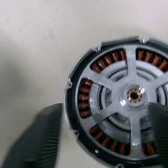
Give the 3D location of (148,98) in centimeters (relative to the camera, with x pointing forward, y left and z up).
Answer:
(11.5, -4.3, -1.0)

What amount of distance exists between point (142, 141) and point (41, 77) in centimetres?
10.4

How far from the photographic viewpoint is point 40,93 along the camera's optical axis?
15.7 cm

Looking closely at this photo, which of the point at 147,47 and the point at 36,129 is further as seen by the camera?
the point at 147,47

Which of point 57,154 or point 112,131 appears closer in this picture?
point 57,154

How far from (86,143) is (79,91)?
3.7cm

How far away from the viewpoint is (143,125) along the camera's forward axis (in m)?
0.112

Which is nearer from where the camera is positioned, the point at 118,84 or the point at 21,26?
the point at 118,84

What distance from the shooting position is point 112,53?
12.7 cm

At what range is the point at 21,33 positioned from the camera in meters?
0.178

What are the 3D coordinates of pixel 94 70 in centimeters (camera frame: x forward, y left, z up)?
(12.6, -0.8, 1.0)

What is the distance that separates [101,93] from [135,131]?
0.034 metres

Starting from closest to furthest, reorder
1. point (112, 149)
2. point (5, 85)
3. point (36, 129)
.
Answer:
point (36, 129), point (112, 149), point (5, 85)

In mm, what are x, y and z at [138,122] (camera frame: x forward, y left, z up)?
(111, -35, -25)

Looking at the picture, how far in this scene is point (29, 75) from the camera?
165 mm

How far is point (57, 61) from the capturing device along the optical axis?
6.47 inches

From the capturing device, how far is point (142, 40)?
4.96 inches

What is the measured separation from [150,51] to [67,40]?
0.260ft

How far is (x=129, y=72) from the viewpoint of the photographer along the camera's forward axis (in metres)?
0.122

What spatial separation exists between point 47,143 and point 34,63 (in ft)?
0.369

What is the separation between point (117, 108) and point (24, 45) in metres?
0.115

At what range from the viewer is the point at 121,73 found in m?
0.124

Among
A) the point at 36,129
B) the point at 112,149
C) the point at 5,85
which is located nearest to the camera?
the point at 36,129
